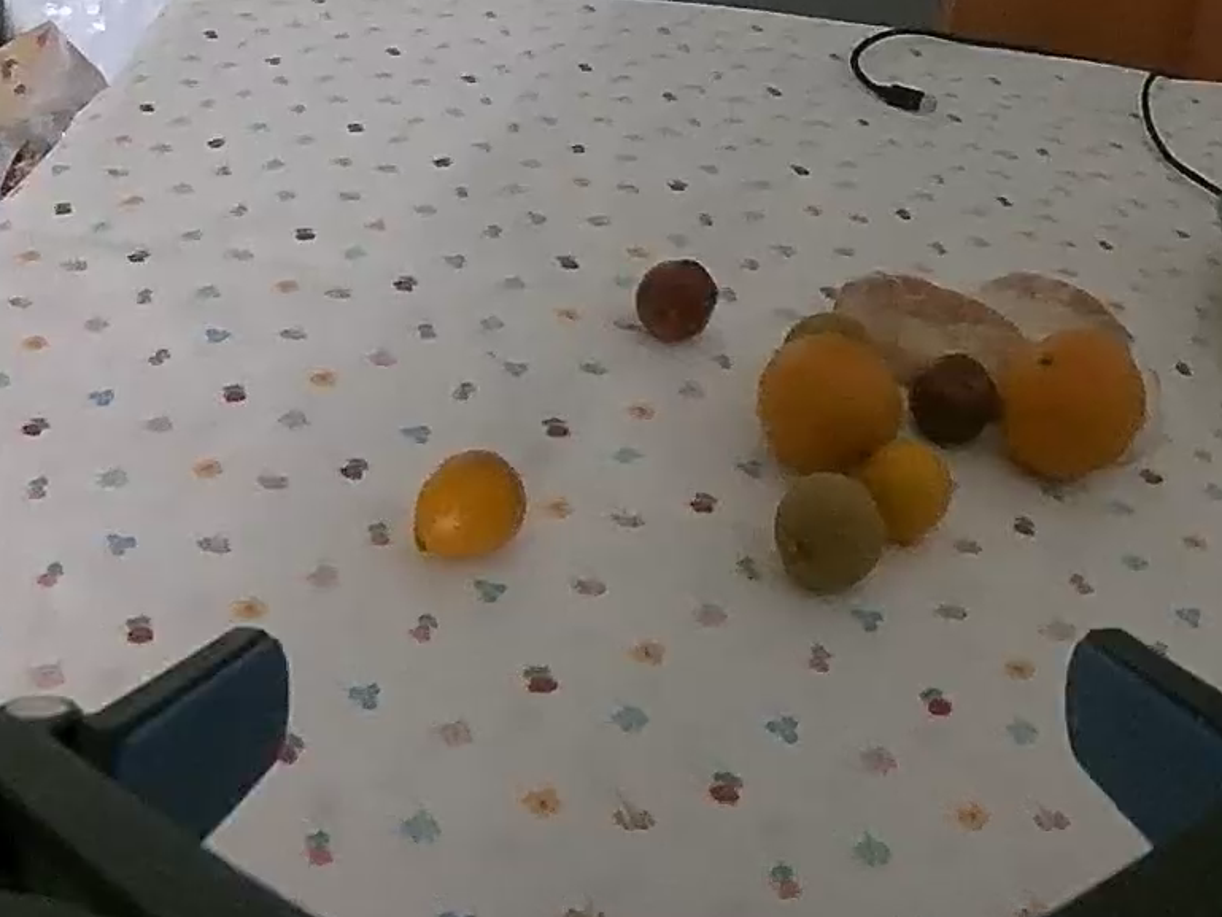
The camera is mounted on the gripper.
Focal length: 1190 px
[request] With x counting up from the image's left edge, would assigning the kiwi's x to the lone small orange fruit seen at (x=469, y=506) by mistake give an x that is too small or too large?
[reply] too large
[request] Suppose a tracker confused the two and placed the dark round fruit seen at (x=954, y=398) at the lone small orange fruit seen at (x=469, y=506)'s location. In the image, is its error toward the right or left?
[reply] left
